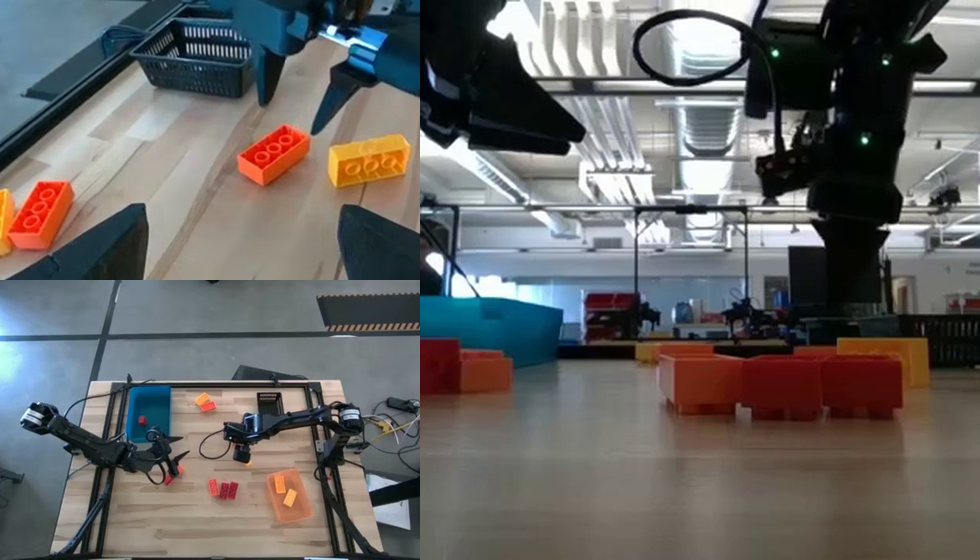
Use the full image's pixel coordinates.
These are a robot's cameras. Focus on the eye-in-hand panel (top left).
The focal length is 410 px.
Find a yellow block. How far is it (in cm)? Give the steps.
Position in the image: (369, 159)
Endpoints: (327, 168), (410, 152)
Size in pixels = sqrt((410 - 327)^2 + (168 - 152)^2) = 85 px
Real size: about 6.9 cm
Distance = focal length * real size / size in pixels = 410 * 6.9 / 85 = 33.3 cm
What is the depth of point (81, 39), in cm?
288.2
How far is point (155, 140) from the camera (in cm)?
44.7
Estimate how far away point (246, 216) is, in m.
0.345
